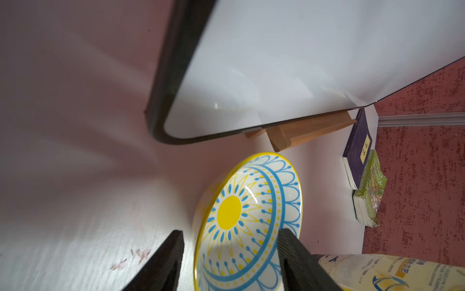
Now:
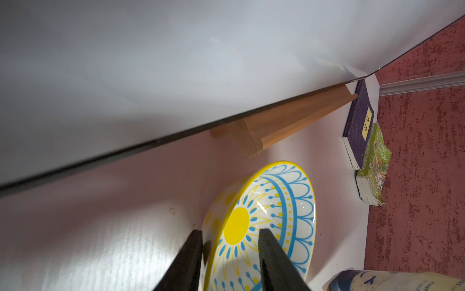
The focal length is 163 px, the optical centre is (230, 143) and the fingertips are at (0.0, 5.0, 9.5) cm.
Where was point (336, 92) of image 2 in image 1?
[339, 116]
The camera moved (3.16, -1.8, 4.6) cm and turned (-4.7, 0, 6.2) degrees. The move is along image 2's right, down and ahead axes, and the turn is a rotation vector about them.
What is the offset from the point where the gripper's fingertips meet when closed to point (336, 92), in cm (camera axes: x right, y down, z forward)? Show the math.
Match in image 1: (339, 116)
Lens distortion: small
Corrected for the turn = (339, 116) rotated by (4.7, 0, -6.2) degrees = (337, 90)
Shift in y = 90 - 92 = -2 px, too small to triangulate
Estimated depth: about 18.2 cm
Right of the camera: about 11.8 cm
Down from the camera: about -5.4 cm
Offset = (right, down, depth) - fingertips = (11.8, -5.4, 18.2) - (0.0, 5.0, 9.5) = (11.8, -10.4, 8.7) cm
Between the fingers? no
